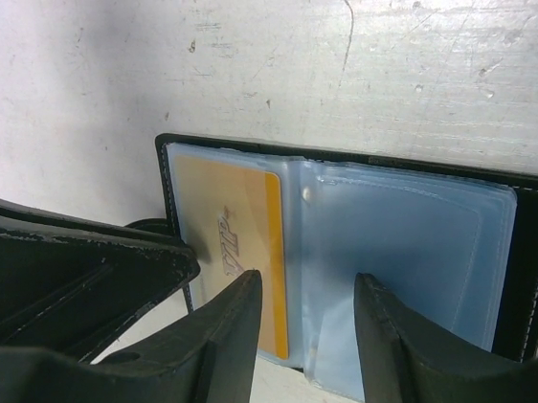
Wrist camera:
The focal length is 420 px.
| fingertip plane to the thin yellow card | 3.5 cm |
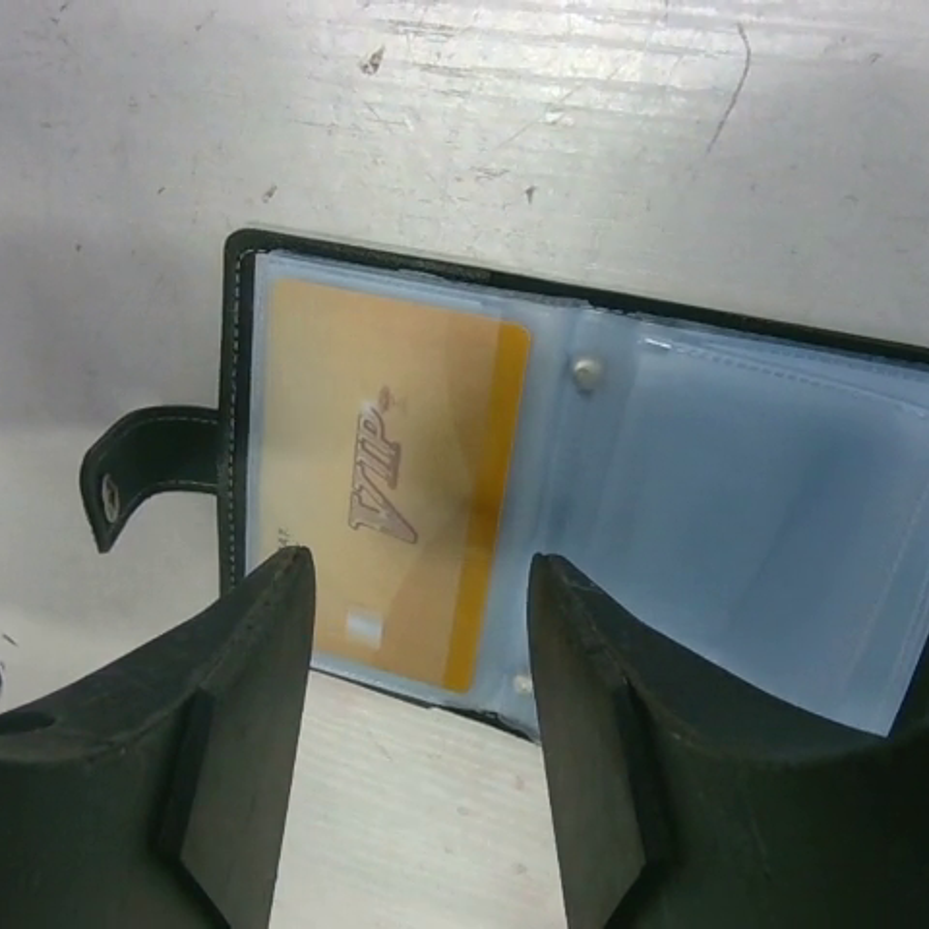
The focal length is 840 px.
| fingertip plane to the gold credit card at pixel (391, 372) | 4.0 cm |
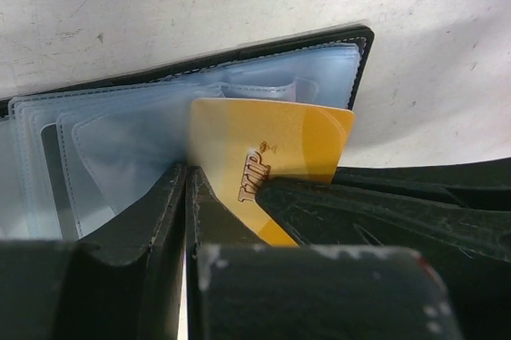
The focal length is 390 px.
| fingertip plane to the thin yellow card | 0.5 cm |
